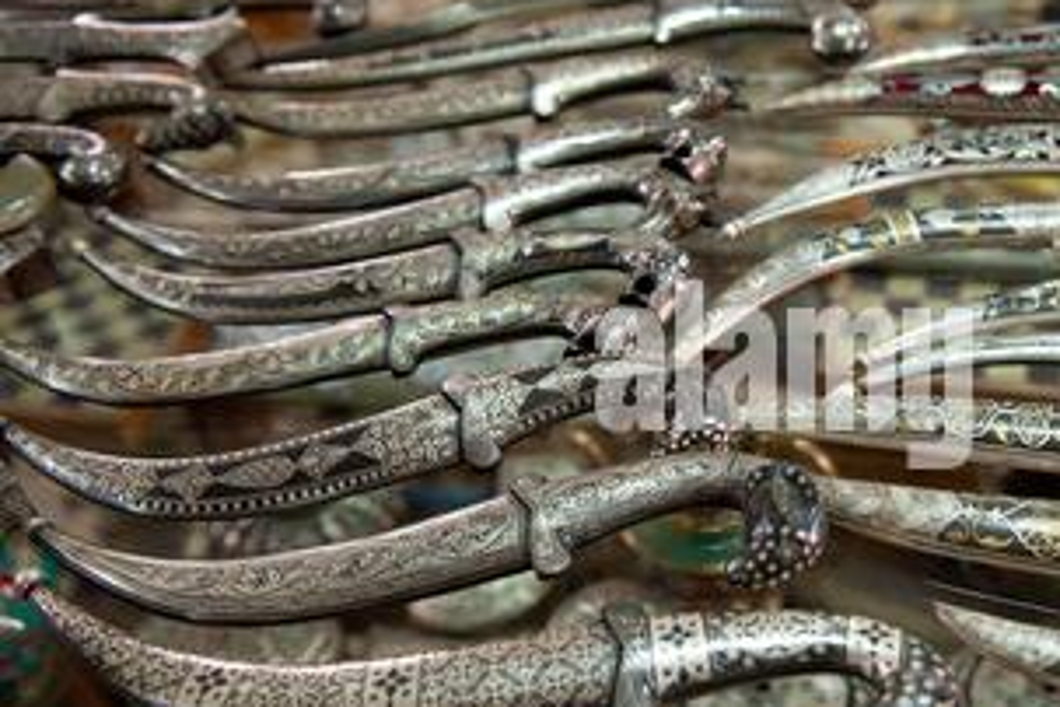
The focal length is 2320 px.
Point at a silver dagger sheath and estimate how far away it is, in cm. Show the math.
Location: (543, 680)
Endpoints: (54, 624), (956, 687)
Size in the image = sqrt((956 - 54)^2 + (687 - 624)^2) = 904 px
True size ≈ 30.0 cm
Depth = focal length * true size / size in the image = 2320 * 30.0 / 904 = 77.0 cm
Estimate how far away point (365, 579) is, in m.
0.800
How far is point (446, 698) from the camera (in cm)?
77.1
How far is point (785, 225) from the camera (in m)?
0.944
